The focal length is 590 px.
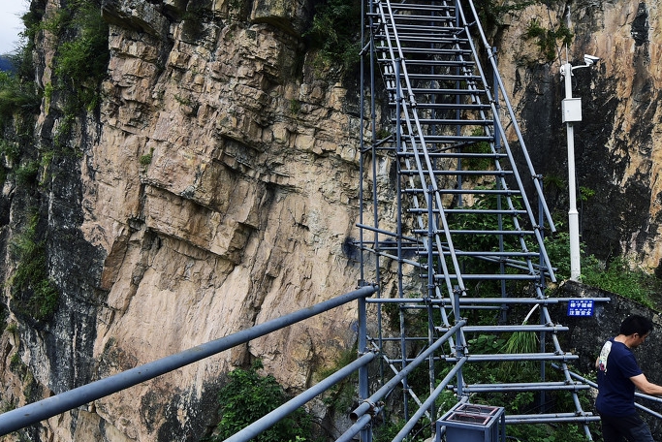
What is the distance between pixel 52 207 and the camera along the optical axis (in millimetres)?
11938

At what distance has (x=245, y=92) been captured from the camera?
959 centimetres

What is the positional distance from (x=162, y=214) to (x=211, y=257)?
1165 millimetres

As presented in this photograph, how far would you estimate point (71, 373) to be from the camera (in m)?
11.7

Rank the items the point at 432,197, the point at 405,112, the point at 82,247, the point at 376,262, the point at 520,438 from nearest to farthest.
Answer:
1. the point at 520,438
2. the point at 432,197
3. the point at 405,112
4. the point at 376,262
5. the point at 82,247

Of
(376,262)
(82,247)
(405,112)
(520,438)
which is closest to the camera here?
(520,438)

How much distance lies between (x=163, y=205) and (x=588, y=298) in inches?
281

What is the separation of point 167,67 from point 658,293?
8.29 metres

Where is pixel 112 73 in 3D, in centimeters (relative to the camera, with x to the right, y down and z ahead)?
(-401, -273, 1059)

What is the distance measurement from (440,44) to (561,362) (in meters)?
4.97

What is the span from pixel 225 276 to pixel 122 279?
2.15 m

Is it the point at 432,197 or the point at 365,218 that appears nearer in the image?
the point at 432,197

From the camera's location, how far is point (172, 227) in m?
10.4

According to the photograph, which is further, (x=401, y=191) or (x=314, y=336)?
(x=314, y=336)

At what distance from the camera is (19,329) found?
525 inches

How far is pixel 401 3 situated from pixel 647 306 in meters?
5.50

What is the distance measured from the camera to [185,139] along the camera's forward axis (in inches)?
398

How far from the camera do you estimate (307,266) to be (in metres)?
9.72

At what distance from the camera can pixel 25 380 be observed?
13.3m

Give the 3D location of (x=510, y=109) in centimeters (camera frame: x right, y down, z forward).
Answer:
(211, -134, 697)

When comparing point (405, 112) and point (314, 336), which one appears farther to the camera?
point (314, 336)

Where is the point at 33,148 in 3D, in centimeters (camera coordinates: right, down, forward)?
(-698, -171, 1359)

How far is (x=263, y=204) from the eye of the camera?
10.0 metres
